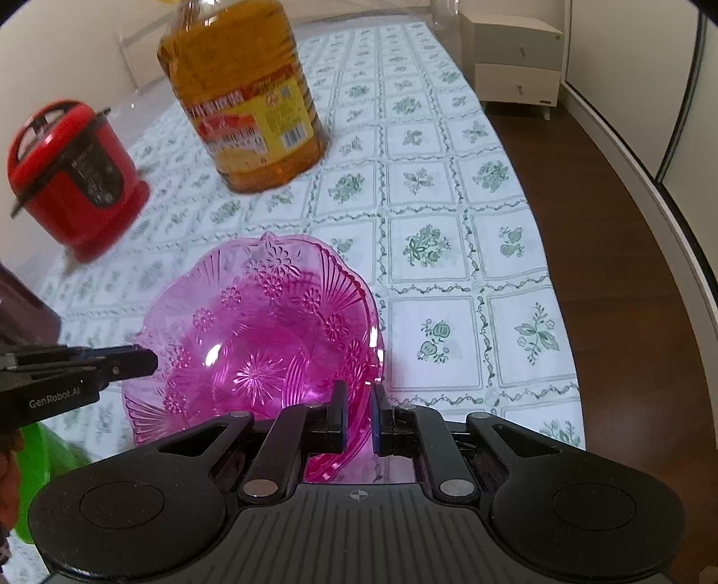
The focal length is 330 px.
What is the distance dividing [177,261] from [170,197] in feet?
0.577

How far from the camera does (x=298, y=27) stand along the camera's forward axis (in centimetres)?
108.8

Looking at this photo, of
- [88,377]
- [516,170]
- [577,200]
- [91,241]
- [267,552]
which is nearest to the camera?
[267,552]

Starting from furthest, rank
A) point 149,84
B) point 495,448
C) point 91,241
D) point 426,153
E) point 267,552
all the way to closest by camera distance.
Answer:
point 149,84, point 91,241, point 426,153, point 495,448, point 267,552

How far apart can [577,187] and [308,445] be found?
4.377 feet

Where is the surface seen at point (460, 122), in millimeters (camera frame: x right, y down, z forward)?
(152, -274, 420)

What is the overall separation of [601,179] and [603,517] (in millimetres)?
1446

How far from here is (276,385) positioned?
0.674ft

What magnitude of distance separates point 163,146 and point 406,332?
2.358ft

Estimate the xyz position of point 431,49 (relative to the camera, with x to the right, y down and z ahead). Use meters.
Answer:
(0.189, -0.657, 0.643)

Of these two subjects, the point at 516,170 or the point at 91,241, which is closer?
the point at 91,241

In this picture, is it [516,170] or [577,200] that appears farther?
[516,170]

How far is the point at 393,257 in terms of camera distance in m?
0.323

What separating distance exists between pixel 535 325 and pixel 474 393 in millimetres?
80

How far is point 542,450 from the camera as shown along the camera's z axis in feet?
0.223

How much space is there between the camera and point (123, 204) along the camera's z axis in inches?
18.15

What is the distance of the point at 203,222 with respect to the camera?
1.386ft

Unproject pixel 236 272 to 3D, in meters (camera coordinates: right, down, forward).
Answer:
(-0.079, -0.025, 0.213)

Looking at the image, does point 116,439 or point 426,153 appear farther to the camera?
point 426,153

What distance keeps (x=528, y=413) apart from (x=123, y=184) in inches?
25.36

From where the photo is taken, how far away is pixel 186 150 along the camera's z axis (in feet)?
1.862

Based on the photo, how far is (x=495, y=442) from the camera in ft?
0.238

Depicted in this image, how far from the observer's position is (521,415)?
224mm
